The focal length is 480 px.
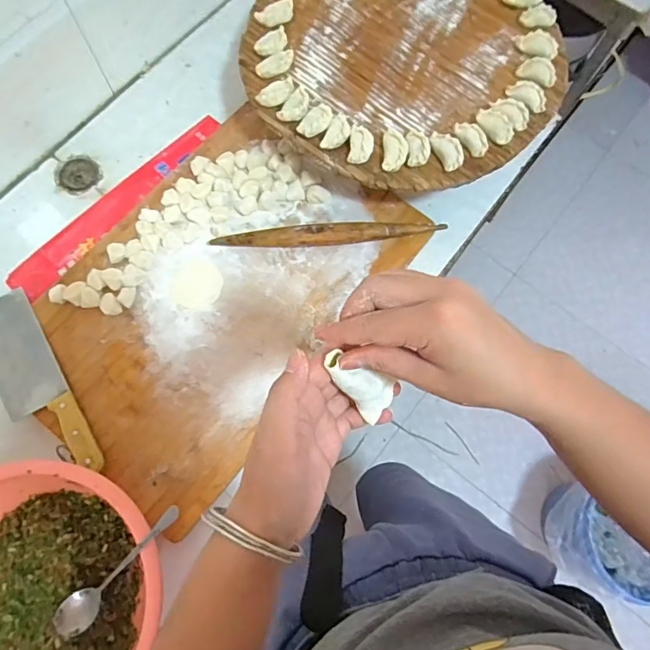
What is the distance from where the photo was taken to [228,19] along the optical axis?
2.849ft

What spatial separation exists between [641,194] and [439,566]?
1.692 metres

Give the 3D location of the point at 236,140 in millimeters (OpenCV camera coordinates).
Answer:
(-140, -292, 766)

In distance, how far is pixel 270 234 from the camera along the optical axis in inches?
27.16

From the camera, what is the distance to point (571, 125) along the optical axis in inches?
70.02

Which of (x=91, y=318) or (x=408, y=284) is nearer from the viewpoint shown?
(x=408, y=284)

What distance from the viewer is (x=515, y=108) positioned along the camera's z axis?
0.658 meters

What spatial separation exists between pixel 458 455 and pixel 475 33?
1.040m

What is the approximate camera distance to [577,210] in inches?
63.01

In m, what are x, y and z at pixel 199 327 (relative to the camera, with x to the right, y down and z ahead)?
(-0.174, 0.003, 0.669)

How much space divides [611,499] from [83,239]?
730mm

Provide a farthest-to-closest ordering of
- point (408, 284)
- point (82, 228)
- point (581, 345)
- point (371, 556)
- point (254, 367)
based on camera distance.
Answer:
1. point (581, 345)
2. point (82, 228)
3. point (254, 367)
4. point (371, 556)
5. point (408, 284)

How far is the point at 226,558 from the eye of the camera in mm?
291

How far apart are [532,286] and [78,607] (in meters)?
1.408

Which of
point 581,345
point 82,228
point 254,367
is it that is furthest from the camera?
point 581,345

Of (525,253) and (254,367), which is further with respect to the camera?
(525,253)

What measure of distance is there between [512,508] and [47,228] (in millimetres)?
1273

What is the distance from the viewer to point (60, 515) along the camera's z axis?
1.883 ft

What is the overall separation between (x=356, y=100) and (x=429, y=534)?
558mm

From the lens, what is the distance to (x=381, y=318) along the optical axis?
0.272 m

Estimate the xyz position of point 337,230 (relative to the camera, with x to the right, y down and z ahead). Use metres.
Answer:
(0.018, -0.134, 0.688)

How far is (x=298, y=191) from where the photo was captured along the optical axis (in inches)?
28.45
